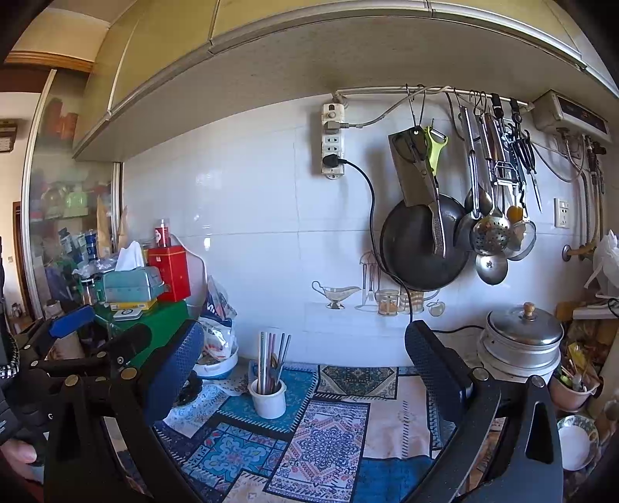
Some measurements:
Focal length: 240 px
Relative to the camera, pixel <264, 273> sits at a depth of 70.1 centimeters.
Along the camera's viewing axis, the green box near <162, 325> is 64.1 centimeters out.
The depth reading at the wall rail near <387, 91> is 45.6 centimeters.
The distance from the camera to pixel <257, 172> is 65.4 centimeters.
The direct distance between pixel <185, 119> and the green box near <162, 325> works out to 65.9 centimeters.
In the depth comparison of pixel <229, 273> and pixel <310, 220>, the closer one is pixel <310, 220>.
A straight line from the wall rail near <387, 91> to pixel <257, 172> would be 42.2 centimeters long.
